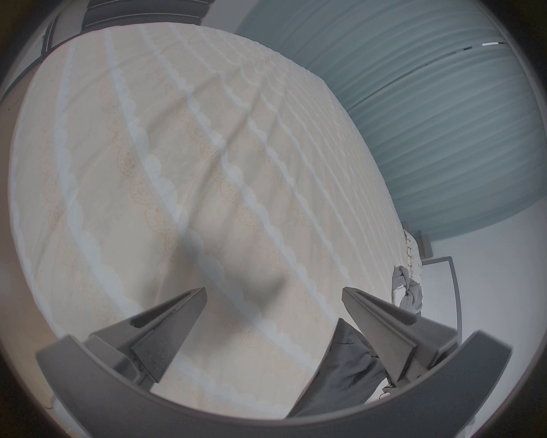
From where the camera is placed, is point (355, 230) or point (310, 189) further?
point (355, 230)

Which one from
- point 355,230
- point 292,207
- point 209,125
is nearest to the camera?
point 209,125

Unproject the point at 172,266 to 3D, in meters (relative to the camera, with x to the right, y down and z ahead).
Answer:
(-0.077, 0.036, 0.096)

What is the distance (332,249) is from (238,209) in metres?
0.169

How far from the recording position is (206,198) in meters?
0.128

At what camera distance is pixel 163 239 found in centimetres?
9.7

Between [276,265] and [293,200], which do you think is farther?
[293,200]

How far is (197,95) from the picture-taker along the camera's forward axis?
5.61 inches

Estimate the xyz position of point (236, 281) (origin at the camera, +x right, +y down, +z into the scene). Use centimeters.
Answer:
(-3.3, 5.5, 12.5)

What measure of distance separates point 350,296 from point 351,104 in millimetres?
1529

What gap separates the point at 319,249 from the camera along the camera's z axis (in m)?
0.210

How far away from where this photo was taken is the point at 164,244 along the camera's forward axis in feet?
0.318

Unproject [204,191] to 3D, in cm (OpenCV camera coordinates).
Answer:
(-6.3, -2.6, 12.8)

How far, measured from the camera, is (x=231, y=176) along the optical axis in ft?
0.492

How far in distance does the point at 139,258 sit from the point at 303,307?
0.580ft

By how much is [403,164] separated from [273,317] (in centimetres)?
161.1

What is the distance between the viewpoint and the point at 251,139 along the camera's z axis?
0.182 metres

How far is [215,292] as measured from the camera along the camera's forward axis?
11.1cm

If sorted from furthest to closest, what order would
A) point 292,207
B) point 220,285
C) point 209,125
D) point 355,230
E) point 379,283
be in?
point 379,283 → point 355,230 → point 292,207 → point 209,125 → point 220,285

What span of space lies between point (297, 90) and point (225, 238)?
48.7 centimetres

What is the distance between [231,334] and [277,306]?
56 millimetres

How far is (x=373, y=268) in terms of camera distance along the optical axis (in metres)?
0.344
